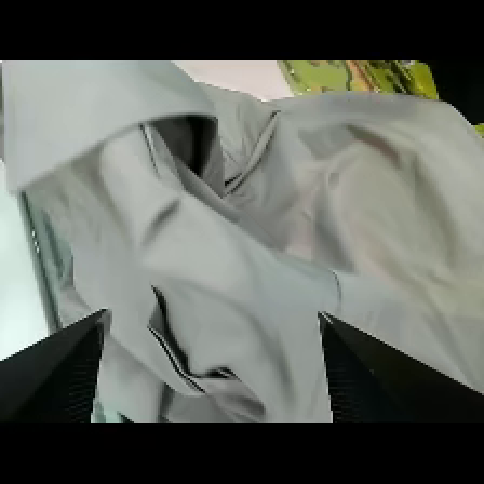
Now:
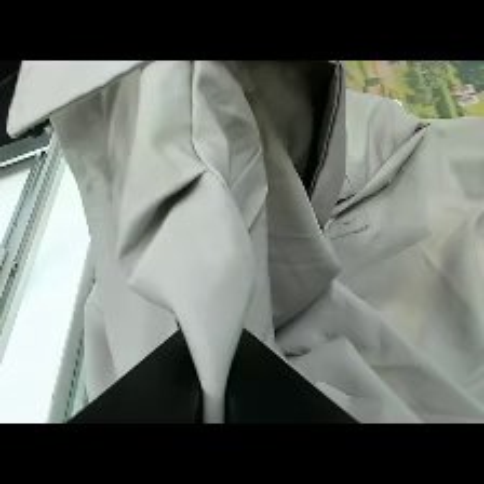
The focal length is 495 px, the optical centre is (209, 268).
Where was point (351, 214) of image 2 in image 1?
[241, 188]
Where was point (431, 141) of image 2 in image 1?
[283, 122]
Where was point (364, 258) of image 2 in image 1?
[262, 220]
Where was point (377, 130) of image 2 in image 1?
[244, 120]
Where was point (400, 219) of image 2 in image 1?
[279, 185]
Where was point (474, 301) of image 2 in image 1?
[340, 235]
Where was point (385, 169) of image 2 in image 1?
[258, 150]
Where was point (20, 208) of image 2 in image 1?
out of view
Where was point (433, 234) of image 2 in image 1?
[304, 193]
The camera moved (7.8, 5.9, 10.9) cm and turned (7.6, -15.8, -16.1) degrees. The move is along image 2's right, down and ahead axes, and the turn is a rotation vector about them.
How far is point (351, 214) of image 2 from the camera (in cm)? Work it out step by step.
In image 1: (241, 188)
Lens distortion: small
With the camera's turn undone = (241, 188) rotated by (-7.6, 15.8, 16.1) degrees = (395, 283)
Shift in y = 283 - 214 = 69 px
Pixels from centre = 283 - 268 = 15 px
Depth = (focal length · move down - pixels from centre · move ahead) / shift = (495 · 5.9 - 15 · 10.9) / 69 = (2920.5 - 163.5) / 69 = 2757 / 69 = 40.0 cm
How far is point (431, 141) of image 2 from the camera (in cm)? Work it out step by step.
In image 1: (283, 122)
Lens distortion: small
With the camera's turn undone = (283, 122) rotated by (-7.6, 15.8, 16.1) degrees = (459, 228)
Shift in y = 228 - 141 = 87 px
Pixels from centre = 228 - 268 = -40 px
Depth = (focal length · move down - pixels from centre · move ahead) / shift = (495 · 5.9 - (-40) · 10.9) / 87 = (2920.5 - (-436)) / 87 = 3356.5 / 87 = 38.6 cm
